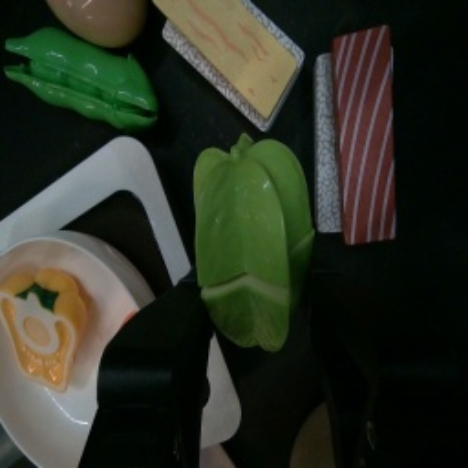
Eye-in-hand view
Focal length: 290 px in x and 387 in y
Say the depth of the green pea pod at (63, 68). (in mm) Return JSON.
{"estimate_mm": 162}
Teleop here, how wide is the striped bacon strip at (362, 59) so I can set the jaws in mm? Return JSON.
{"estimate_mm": 24}
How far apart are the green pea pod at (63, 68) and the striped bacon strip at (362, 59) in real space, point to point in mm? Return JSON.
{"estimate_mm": 160}
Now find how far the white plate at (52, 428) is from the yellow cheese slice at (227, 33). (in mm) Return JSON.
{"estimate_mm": 197}
